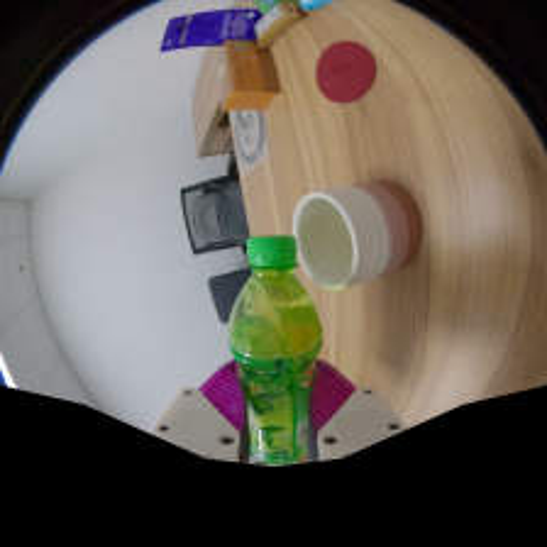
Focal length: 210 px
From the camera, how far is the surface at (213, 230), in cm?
106 centimeters.

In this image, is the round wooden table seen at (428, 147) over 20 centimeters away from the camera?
No.

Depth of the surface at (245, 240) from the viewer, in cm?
108 centimeters.

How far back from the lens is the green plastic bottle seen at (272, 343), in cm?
10 centimeters.

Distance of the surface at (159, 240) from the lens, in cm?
138 centimeters.

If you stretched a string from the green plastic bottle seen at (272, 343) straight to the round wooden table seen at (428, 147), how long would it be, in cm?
17 centimeters.

